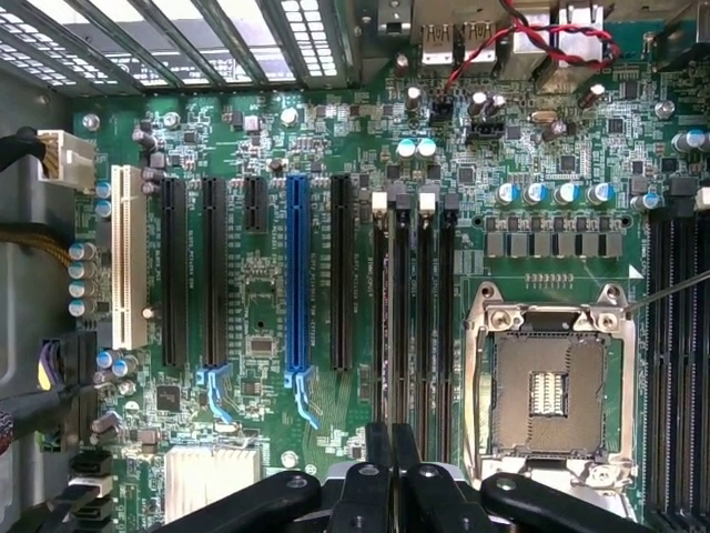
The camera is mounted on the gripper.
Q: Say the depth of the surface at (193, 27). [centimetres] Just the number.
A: 15.5
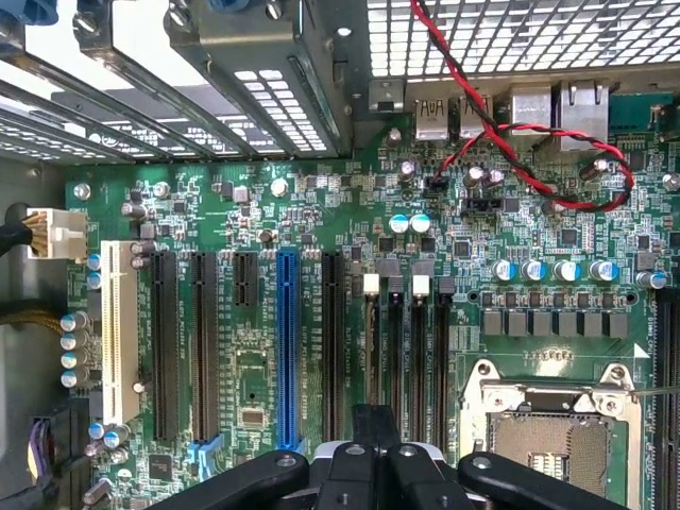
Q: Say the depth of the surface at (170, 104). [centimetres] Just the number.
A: 12.4
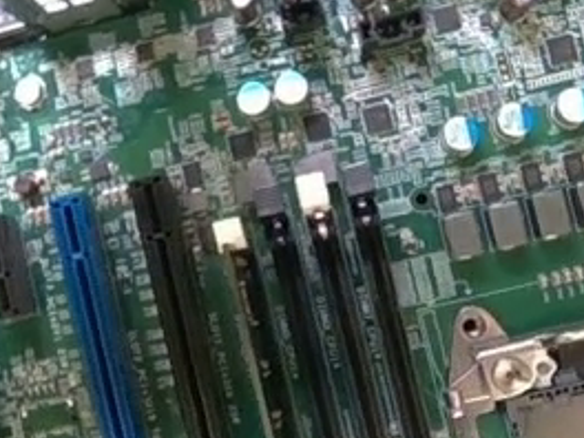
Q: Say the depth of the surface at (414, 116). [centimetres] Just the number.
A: 21.5
